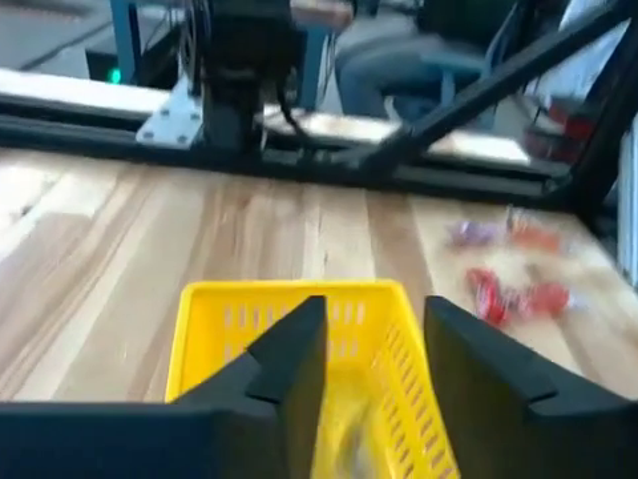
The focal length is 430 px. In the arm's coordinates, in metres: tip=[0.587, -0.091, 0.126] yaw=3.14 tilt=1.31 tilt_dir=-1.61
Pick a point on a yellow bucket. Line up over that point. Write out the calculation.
Yellow bucket: pixel (379, 379)
Where the gripper would land: below the picture
Offset right in the picture ≈ 0.025 m
Offset up in the picture ≈ 0.068 m
Picture right, in the arm's axes = (cos(yaw), sin(yaw)) = (cos(3.14), sin(3.14)) = (-1.000, 0.002)
Picture up, in the arm's axes = (-sin(yaw), cos(yaw)) = (-0.002, -1.000)
Move = offset right · picture right + offset up · picture up = 0.025 · (-1.000, 0.002) + 0.068 · (-0.002, -1.000) = (-0.025, -0.068) m
Goal = tip + move = (0.587, -0.091) + (-0.025, -0.068) = (0.562, -0.159) m
Distance to move = √((-0.025)² + (-0.068)²) = 0.072 m
Lined up before moving (within 0.02 m)? 0.072 ≥ 0.02, so no
